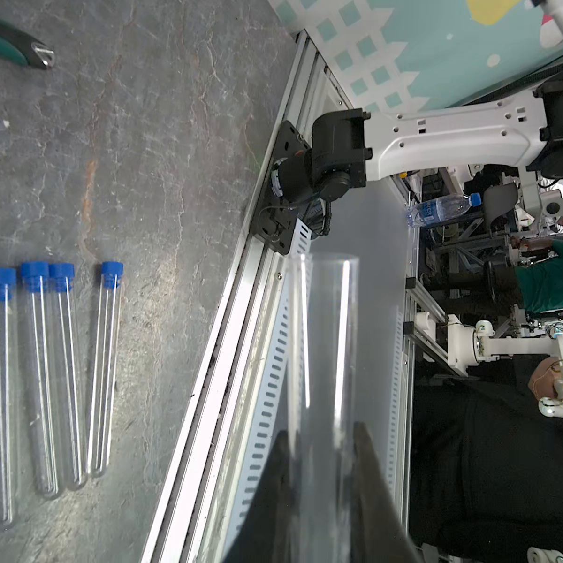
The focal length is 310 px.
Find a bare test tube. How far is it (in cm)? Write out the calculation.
Position in the image: (68, 353)
Edges: (64, 263), (74, 489)
Apparent span = √((74 - 64)² + (489 - 263)²) = 226 px
Real span ≈ 16.2 cm
Depth = focal length · real span / apparent span = 310 · 16.2 / 226 = 22.2 cm
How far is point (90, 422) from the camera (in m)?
0.252
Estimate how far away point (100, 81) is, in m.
0.290
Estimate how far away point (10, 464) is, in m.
0.214
